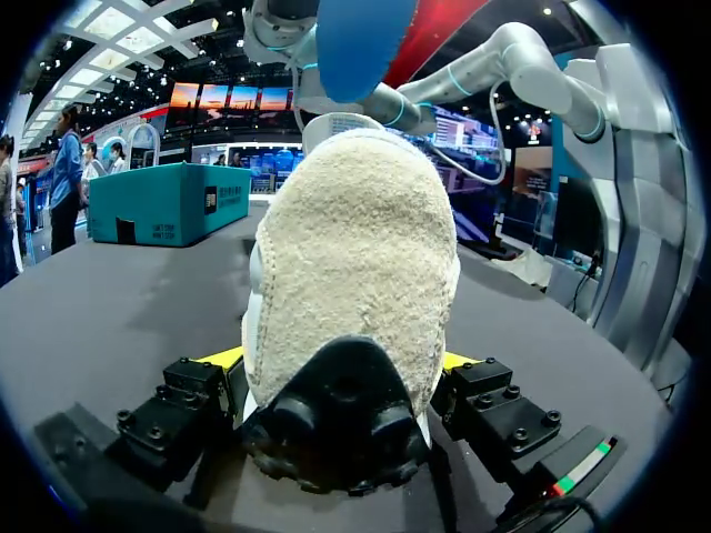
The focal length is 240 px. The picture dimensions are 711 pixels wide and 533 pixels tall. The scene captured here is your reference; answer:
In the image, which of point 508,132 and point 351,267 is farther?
point 508,132

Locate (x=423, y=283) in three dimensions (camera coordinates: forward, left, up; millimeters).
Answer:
(64, -21, -5)

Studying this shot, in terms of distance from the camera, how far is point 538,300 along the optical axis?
27.2 centimetres

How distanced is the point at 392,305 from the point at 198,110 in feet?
22.995

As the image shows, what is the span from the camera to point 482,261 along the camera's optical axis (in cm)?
45.3

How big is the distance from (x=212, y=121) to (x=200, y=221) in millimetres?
6353

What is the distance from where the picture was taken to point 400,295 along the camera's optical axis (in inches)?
2.45

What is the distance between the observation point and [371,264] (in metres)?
0.063

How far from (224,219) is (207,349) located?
0.426m

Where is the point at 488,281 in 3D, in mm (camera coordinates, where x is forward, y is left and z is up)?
(331, -226, -25)

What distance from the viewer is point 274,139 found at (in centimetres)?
516.3

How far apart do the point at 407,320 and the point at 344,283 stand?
2.0 centimetres

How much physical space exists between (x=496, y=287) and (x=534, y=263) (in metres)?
1.852

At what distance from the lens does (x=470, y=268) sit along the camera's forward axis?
389 millimetres

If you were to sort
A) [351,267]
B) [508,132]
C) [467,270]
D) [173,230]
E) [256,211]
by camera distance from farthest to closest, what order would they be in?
[508,132]
[256,211]
[467,270]
[173,230]
[351,267]

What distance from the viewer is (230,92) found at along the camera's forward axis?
428.8 cm

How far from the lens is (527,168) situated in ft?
12.382

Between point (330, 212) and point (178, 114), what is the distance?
7.218 m

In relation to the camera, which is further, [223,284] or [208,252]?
[208,252]

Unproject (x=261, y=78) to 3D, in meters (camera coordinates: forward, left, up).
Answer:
(4.382, 2.267, 4.918)

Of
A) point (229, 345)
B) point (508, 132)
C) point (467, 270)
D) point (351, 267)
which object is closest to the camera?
point (351, 267)

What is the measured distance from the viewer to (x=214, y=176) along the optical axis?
1.296 ft
